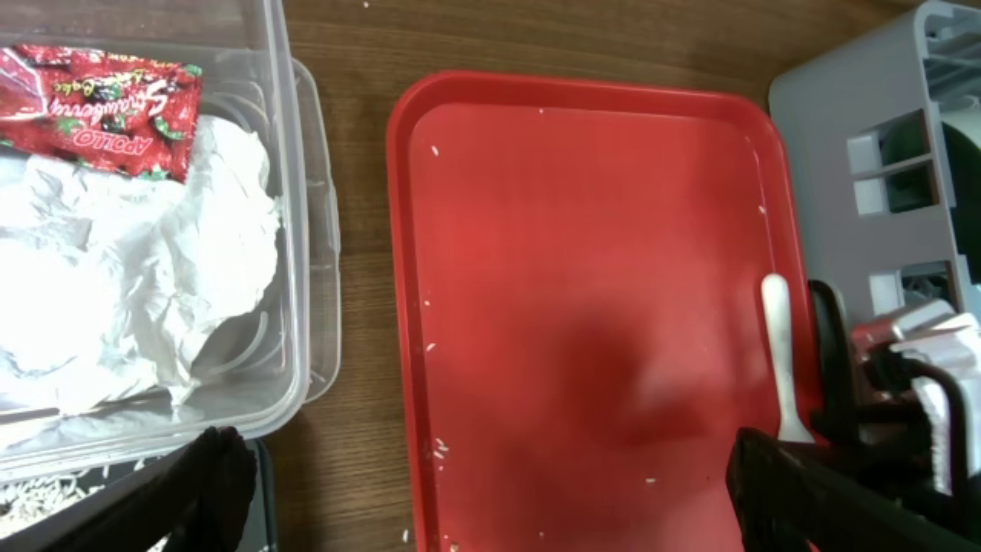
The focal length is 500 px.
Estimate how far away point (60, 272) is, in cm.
19.1
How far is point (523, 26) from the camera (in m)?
0.33
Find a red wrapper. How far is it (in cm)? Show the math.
Location: (97, 106)
Endpoints: (86, 167), (103, 53)
Apparent size = sqrt((103 - 86)^2 + (167 - 53)^2) = 115 px
Real size ≈ 5.3 cm
Depth = focal length * real size / apparent size = 500 * 5.3 / 115 = 23.0 cm
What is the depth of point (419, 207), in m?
0.29
